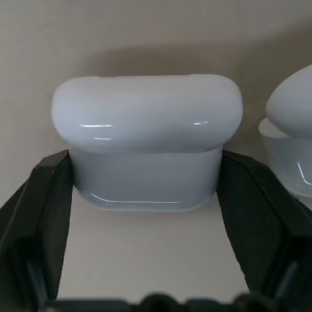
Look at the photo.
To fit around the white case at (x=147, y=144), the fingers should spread 4.3 cm.
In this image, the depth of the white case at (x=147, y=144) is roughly 7.3 cm.
